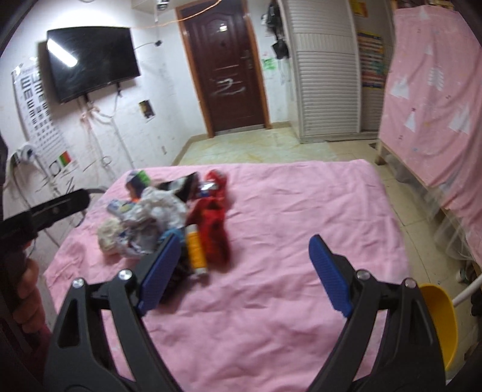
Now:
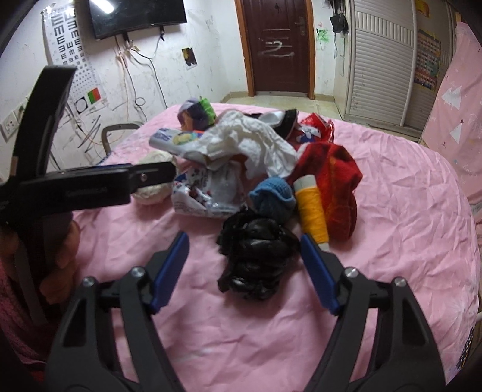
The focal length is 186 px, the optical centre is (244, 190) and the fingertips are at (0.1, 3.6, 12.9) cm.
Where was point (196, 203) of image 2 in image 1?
[131, 251]
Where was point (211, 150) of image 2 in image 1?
[138, 217]
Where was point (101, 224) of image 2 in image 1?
[83, 269]
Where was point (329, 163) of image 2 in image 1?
[201, 215]
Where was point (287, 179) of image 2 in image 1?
[182, 228]
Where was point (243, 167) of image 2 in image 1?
[156, 226]
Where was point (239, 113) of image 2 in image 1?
[151, 189]
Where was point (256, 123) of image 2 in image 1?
[160, 194]
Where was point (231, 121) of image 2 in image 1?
[145, 196]
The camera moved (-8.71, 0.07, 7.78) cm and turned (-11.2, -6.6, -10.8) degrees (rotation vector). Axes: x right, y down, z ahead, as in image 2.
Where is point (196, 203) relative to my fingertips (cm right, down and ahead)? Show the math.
Same point in image 1: (131, 251)
Lens distortion: too large to triangulate
Estimated depth: about 13.9 cm
Right of the camera = (x - centre x) * depth / focal length = (196 - 244) * 13.9 / 186 = -3.6 cm
Down from the camera = (y - centre y) * depth / focal length = (203 - 190) * 13.9 / 186 = 1.0 cm
Offset = (right, down, depth) - fingertips = (-3.6, 1.0, 13.9) - (0.1, 3.6, 12.9) = (-3.7, -2.6, 1.0) cm
Is that point where the fingertips would close? no
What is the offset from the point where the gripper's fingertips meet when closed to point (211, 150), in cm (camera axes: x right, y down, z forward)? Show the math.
Same point in image 1: (138, 217)
Lens distortion: too large to triangulate
Estimated depth: about 15.1 cm
Right of the camera = (x - centre x) * depth / focal length = (211 - 244) * 15.1 / 186 = -2.7 cm
Down from the camera = (y - centre y) * depth / focal length = (150 - 190) * 15.1 / 186 = -3.2 cm
Offset = (right, down, depth) - fingertips = (-2.7, -3.2, 15.1) - (0.1, 3.6, 12.9) = (-2.8, -6.8, 2.2) cm
Is that point where the fingertips would close? no
